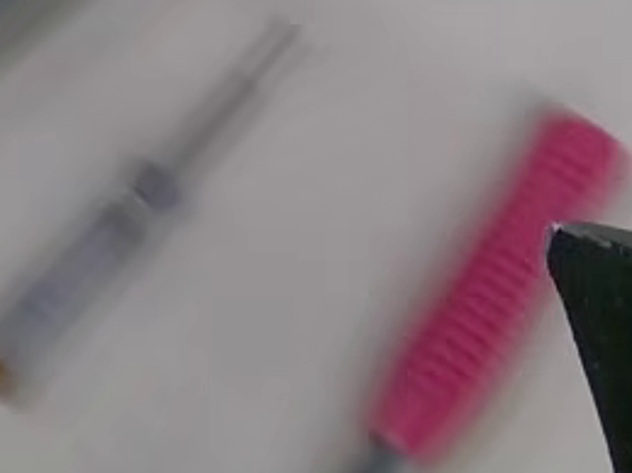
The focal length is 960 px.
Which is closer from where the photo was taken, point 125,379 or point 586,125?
point 125,379

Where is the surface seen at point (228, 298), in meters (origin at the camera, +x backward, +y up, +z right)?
(-0.240, -0.015, -0.022)

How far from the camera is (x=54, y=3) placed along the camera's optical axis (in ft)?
0.871

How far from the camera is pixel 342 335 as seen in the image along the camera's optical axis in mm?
240

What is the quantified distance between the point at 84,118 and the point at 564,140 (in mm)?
128

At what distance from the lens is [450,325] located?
0.775 feet

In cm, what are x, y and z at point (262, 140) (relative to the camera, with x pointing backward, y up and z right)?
(-26.0, 2.6, -1.5)

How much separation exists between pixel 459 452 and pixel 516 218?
0.060 m

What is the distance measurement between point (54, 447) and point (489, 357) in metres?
0.105

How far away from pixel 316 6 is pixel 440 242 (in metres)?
0.080

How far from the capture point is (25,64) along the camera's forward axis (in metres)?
0.256

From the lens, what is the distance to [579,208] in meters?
0.261

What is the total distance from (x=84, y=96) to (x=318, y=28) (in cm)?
7.1

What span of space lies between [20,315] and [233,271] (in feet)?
0.178

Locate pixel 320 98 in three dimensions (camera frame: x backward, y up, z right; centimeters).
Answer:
(-26.8, 3.8, 0.1)

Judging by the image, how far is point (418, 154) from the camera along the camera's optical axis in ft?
0.870

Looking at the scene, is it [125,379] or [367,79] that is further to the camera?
[367,79]

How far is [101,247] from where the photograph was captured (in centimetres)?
24.0

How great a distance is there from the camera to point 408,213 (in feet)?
0.843

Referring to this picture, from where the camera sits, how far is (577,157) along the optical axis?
0.265 m
